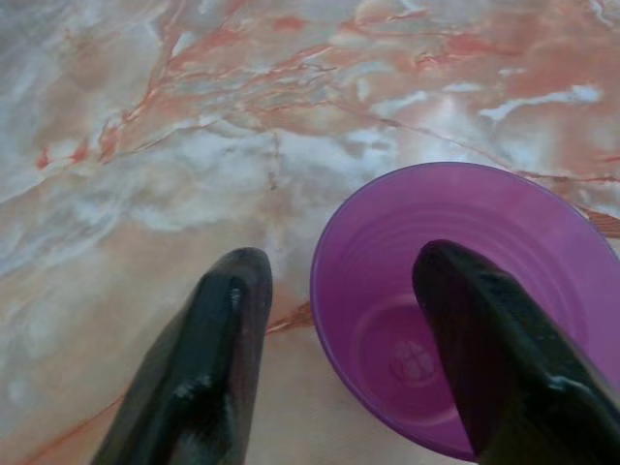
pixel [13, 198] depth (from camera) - 0.24 m.
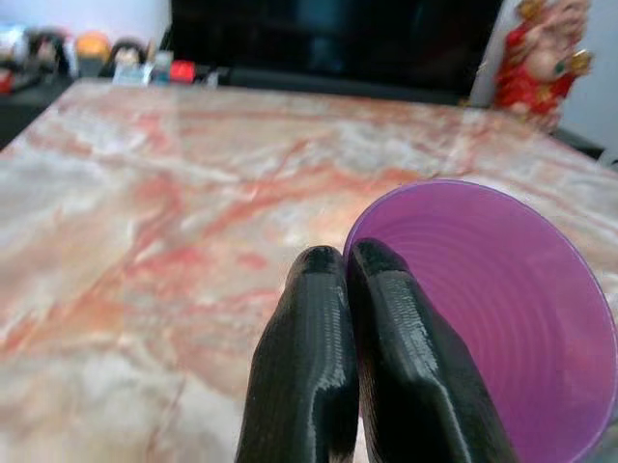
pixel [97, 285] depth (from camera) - 0.27 m.
